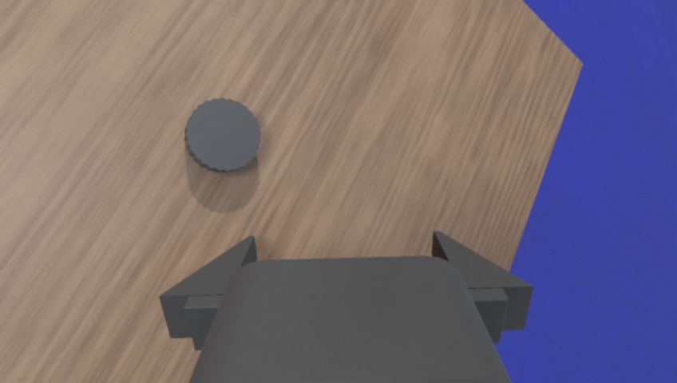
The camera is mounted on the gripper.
the cap @ <222, 136> to point <511, 132> straight line: 188mm
distance from point <471, 222> to point <676, 363>: 255mm
point <199, 100> camera distance: 177mm
viewer distance to the cap @ <222, 136>: 168mm
measured depth of point <471, 222>: 240mm
